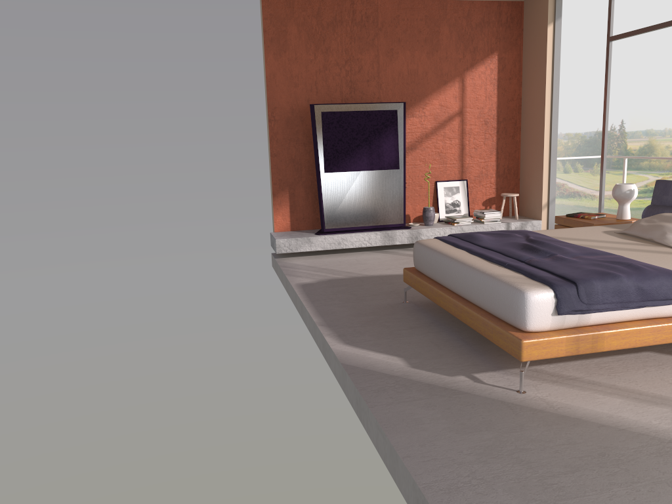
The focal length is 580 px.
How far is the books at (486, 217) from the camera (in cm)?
776.8
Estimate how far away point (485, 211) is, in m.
7.749
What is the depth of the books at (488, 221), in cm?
778.1
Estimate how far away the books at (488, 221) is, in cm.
778.3
